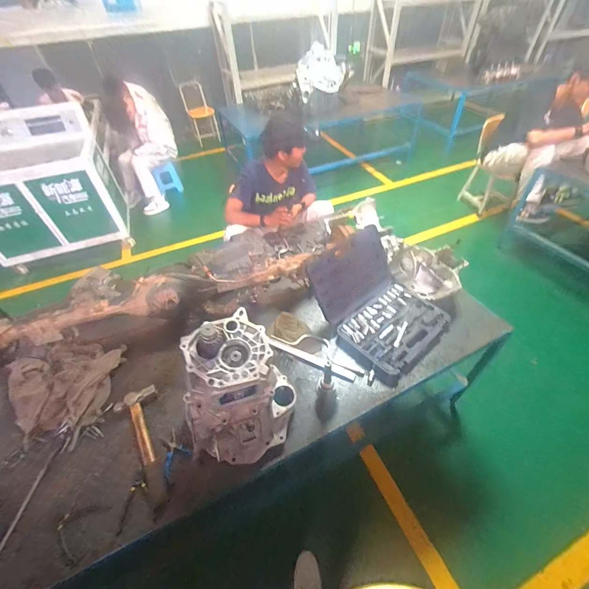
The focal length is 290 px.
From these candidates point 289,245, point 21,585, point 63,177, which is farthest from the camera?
point 63,177

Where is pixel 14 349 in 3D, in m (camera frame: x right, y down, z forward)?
(-0.993, 0.197, 1.026)

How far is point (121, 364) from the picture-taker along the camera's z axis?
3.377 ft

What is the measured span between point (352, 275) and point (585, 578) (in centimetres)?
137.5

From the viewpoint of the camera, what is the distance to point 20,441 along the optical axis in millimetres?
839

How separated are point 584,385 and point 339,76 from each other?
264.4 centimetres

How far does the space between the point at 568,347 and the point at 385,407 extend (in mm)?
1270

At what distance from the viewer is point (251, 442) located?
2.627ft

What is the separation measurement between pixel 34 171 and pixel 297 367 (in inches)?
80.88

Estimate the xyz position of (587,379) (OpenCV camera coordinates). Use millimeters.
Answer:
(1660, 478, 1637)

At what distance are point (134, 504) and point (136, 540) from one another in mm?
76

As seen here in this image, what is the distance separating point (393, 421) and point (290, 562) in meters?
0.681

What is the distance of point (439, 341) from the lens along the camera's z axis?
41.98 inches

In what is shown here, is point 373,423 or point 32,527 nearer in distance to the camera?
point 32,527

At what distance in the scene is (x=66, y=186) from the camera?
188.2cm

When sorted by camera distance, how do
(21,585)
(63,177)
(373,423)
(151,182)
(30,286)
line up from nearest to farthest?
(21,585), (373,423), (63,177), (30,286), (151,182)

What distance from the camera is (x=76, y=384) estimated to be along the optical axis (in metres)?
0.933

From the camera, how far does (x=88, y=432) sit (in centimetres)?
86.8

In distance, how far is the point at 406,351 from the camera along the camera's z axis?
39.84 inches

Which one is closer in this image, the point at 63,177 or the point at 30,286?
the point at 63,177

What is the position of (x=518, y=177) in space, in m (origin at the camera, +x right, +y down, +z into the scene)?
(1.582, -0.827, 2.047)

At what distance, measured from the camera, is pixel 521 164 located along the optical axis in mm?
1989
